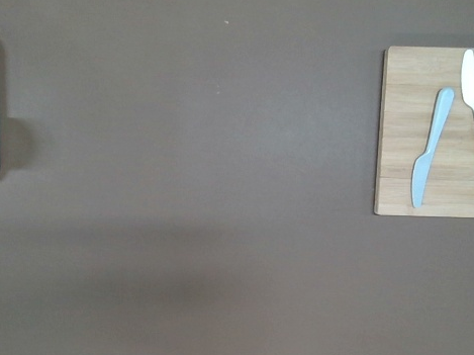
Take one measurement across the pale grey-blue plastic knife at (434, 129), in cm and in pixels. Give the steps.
Physical span: about 17.2 cm
Endpoints: (412, 202), (447, 87)
Span in the image = sqrt((447 - 412)^2 + (202 - 87)^2) = 120 px
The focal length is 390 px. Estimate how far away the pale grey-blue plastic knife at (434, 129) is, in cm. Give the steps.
Distance = focal length * physical span / span in the image = 390 * 17.2 / 120 = 55.9 cm
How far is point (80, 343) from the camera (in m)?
0.619
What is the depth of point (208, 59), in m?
0.564
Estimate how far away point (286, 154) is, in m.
0.581
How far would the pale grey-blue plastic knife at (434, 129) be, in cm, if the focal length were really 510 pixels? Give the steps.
Distance = focal length * physical span / span in the image = 510 * 17.2 / 120 = 73.1 cm
